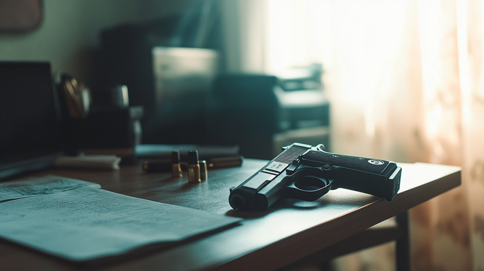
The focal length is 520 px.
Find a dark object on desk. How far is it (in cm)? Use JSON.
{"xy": [314, 178], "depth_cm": 61.1}
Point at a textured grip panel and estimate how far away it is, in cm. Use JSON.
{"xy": [348, 161], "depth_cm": 61.8}
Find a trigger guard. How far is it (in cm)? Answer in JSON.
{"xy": [308, 193], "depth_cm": 58.8}
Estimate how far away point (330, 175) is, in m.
0.611
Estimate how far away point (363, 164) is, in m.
0.608
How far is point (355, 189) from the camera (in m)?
0.607
